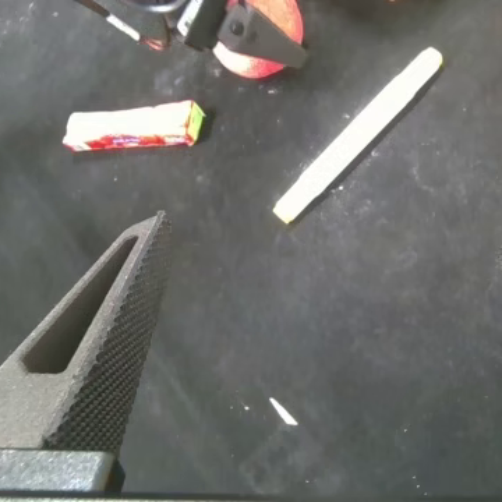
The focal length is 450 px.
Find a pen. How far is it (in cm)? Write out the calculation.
Pixel: (357, 135)
Endpoints: (279, 217), (438, 51)
Span in pixels = sqrt((438 - 279)^2 + (217 - 51)^2) = 230 px
Actual span: about 15.6 cm
Depth = focal length * actual span / span in pixels = 450 * 15.6 / 230 = 30.5 cm
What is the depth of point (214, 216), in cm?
33.6
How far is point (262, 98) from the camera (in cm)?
35.1
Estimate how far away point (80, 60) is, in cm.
43.1
